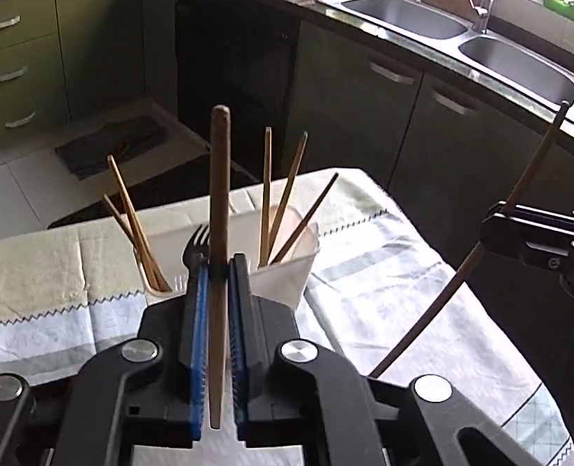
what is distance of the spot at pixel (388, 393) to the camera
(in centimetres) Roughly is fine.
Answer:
8 centimetres
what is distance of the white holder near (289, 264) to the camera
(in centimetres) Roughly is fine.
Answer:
34 centimetres
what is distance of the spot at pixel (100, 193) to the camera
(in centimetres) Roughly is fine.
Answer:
157 centimetres
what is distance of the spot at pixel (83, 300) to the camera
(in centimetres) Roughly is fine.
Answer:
45 centimetres
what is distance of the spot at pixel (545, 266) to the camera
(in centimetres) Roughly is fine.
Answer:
16 centimetres
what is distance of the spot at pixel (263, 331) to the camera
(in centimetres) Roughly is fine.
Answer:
9 centimetres
